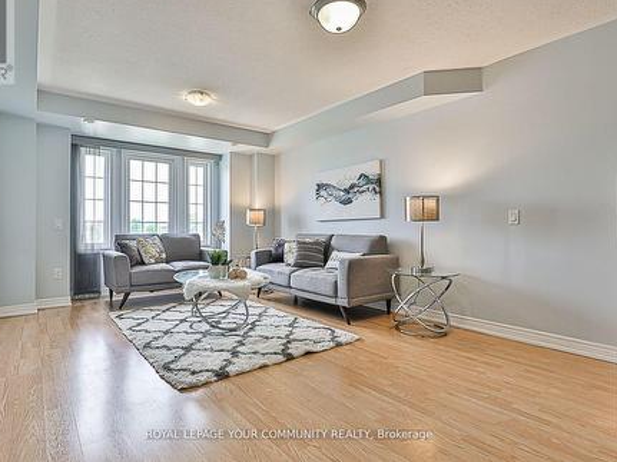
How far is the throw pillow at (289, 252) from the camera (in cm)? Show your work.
Edges: (290, 239), (290, 266)
Real size ≈ 34.4 cm
Apparent size = 266 - 239 = 27 px
Focal length ≈ 360 px
Distance = focal length * real size / apparent size = 360 * 34.4 / 27 = 458.7 cm
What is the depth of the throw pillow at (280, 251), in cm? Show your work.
Edges: (280, 238), (277, 261)
Real size ≈ 33.4 cm
Apparent size = sqrt((280 - 277)^2 + (261 - 238)^2) = 23 px
Distance = focal length * real size / apparent size = 360 * 33.4 / 23 = 522.8 cm
